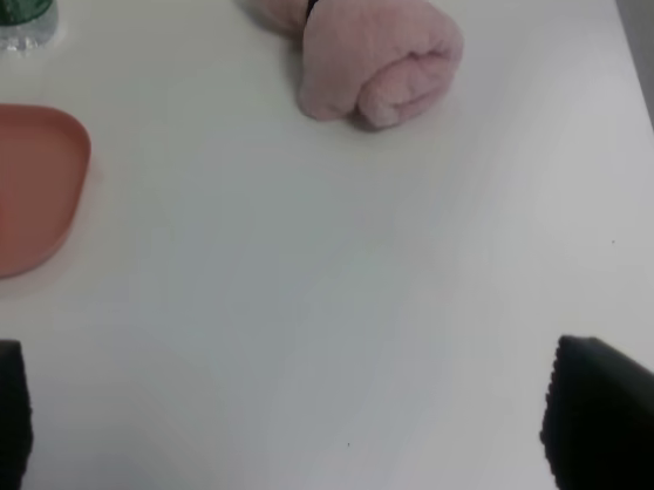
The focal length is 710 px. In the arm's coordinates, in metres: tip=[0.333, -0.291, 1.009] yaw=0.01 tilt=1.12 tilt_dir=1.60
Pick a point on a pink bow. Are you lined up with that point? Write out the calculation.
Pink bow: at (361, 32)
Going straight down, the gripper lands: below the picture
Offset right in the picture ≈ 0.053 m
Offset up in the picture ≈ 0.335 m
Picture right, in the arm's axes = (cos(yaw), sin(yaw)) = (cos(0.01), sin(0.01)) = (1.000, 0.010)
Picture up, in the arm's axes = (-sin(yaw), cos(yaw)) = (-0.010, 1.000)
Move = offset right × picture right + offset up × picture up = 0.053 × (1.000, 0.010) + 0.335 × (-0.010, 1.000) = (0.050, 0.336) m
New position = tip + move = (0.333, -0.291) + (0.050, 0.336) = (0.383, 0.045) m
Length of the move = √(0.050² + 0.336²) = 0.340 m
Lined up (within 0.02 m)? 0.340 ≥ 0.02, so no
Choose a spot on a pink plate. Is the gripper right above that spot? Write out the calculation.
Pink plate: at (33, 179)
Going straight down, the gripper lands: below the picture
Offset right in the picture ≈ -0.166 m
Offset up in the picture ≈ 0.275 m
Picture right, in the arm's axes = (cos(yaw), sin(yaw)) = (cos(0.01), sin(0.01)) = (1.000, 0.010)
Picture up, in the arm's axes = (-sin(yaw), cos(yaw)) = (-0.010, 1.000)
Move = offset right × picture right + offset up × picture up = -0.166 × (1.000, 0.010) + 0.275 × (-0.010, 1.000) = (-0.169, 0.273) m
New position = tip + move = (0.333, -0.291) + (-0.169, 0.273) = (0.164, -0.018) m
Length of the move = √((-0.169)² + 0.273²) = 0.321 m
Lined up (within 0.02 m)? 0.321 ≥ 0.02, so no
